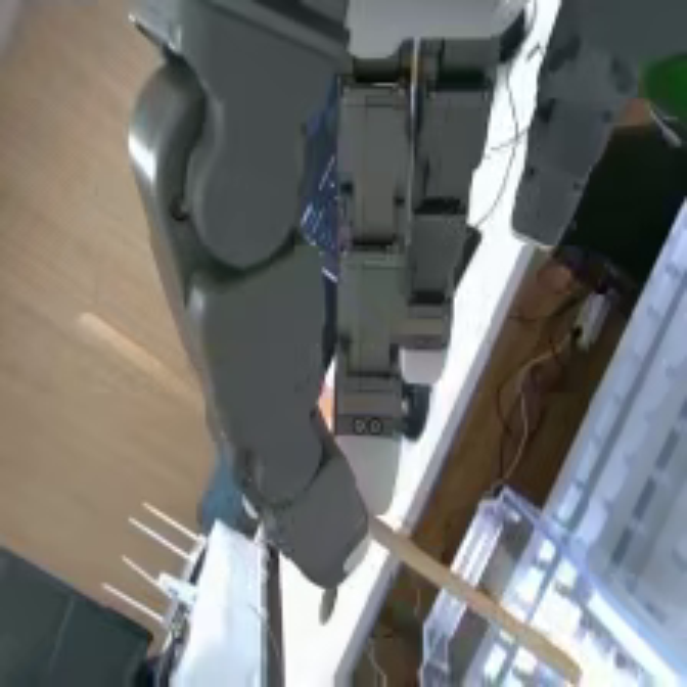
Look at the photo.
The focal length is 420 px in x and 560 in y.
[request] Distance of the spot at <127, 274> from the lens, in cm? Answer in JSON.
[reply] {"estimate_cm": 261.5}
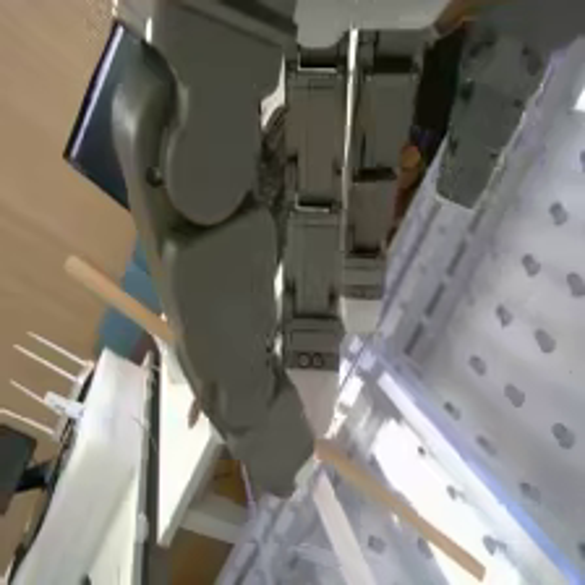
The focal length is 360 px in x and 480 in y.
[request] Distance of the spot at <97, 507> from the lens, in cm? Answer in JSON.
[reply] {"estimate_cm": 88.5}
